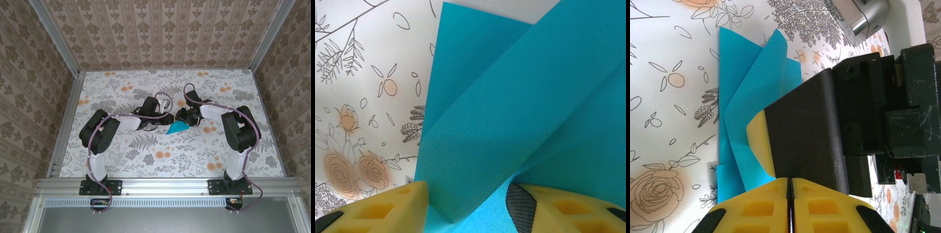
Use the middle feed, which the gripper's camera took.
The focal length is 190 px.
Question: How far is the paper @ [519, 97] from where the picture was taken, in cm? A rough figure will do. Digits only.
Answer: 7

Question: 3 cm: is pixel [585, 95] farther than that from the camera? Yes or no?
Answer: Yes.

Question: Tell me the depth offset from pixel [530, 107] to pixel [433, 172]. Use cm. A rough figure will do. Digits only.
Answer: 2

Question: Camera-wise, pixel [541, 186] or pixel [406, 161], which is closer?
Answer: pixel [541, 186]

Question: Estimate depth: pixel [412, 63]. Use cm. A rough figure will do. Digits only.
Answer: 9

